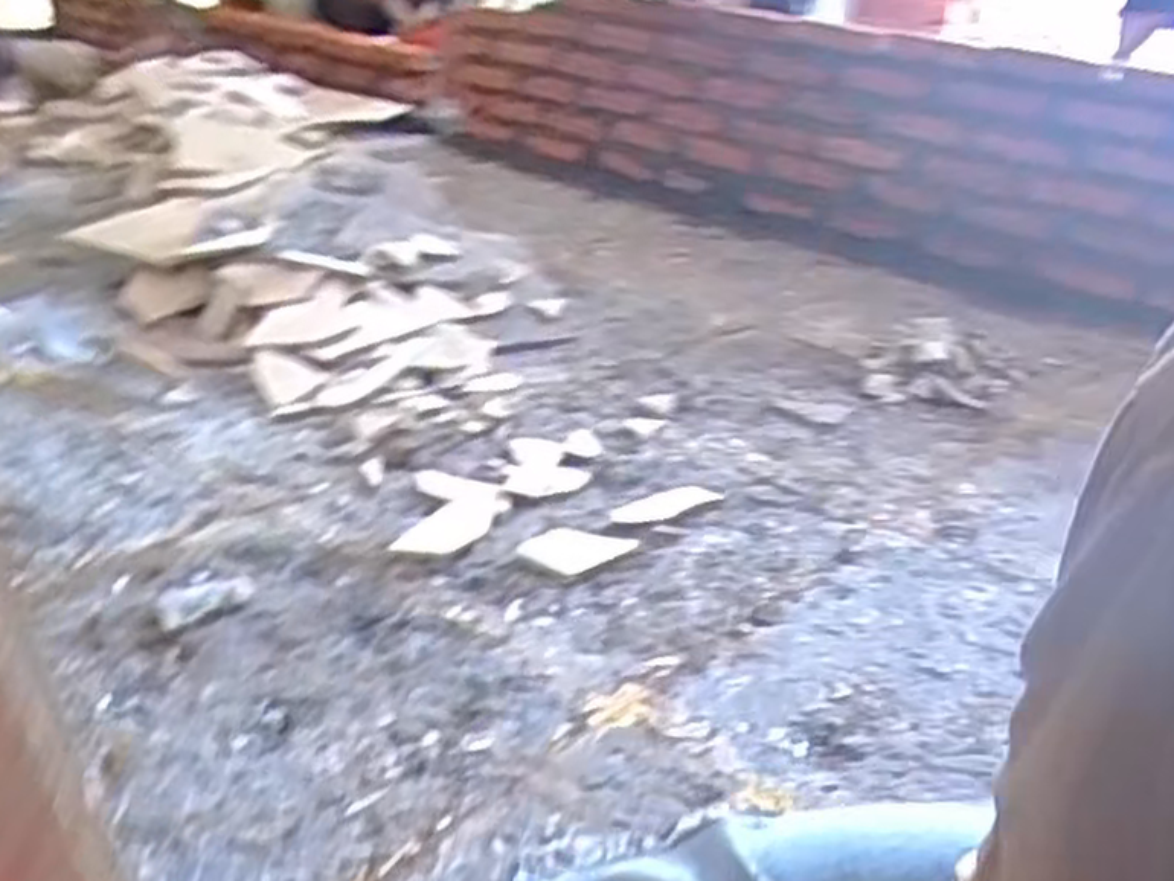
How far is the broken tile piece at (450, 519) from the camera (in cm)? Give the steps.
Edges: (388, 549), (508, 500)
Real span ≈ 14.5 cm
Apparent span = √((508 - 388)² + (549 - 500)²) = 130 px
Focal length ≈ 1160 px
Depth = focal length · real span / apparent span = 1160 · 14.5 / 130 = 129.4 cm
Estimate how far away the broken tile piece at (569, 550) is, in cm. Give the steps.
Edges: (515, 552), (639, 541)
Real span ≈ 13.3 cm
Apparent span = √((639 - 515)² + (552 - 541)²) = 124 px
Depth = focal length · real span / apparent span = 1160 · 13.3 / 124 = 124.4 cm
